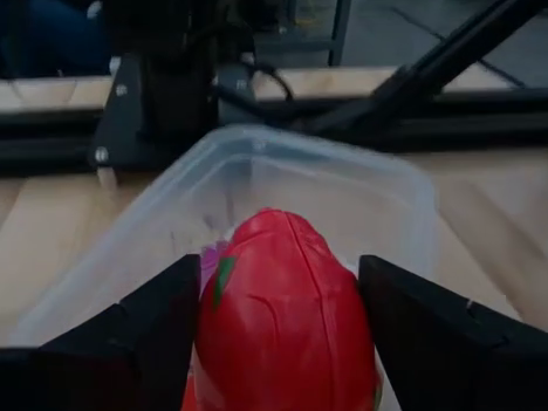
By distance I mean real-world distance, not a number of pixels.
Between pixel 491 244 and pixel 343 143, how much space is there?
121mm

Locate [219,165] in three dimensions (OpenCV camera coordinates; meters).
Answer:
(-0.034, -0.024, 0.229)

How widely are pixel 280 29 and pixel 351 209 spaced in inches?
84.98

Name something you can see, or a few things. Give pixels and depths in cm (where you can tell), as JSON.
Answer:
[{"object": "red strawberry", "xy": [281, 302], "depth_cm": 8.8}, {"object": "tupperware", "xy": [383, 200]}]

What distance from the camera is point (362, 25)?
3.057 m

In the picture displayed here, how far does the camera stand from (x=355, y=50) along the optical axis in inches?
100.09

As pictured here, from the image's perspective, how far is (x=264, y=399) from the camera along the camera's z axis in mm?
82

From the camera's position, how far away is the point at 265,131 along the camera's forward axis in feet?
0.718

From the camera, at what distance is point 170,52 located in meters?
0.221

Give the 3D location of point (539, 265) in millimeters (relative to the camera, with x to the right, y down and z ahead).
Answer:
(153, 35, 229)

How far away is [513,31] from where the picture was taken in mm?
261

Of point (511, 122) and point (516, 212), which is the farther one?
point (511, 122)

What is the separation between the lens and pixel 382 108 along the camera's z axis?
0.924 ft

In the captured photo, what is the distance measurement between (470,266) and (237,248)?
0.175 m

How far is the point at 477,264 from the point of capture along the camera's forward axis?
22.6cm

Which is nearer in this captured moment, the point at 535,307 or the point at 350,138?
the point at 535,307

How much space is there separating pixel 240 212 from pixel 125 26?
12.9 centimetres

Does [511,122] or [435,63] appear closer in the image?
[435,63]
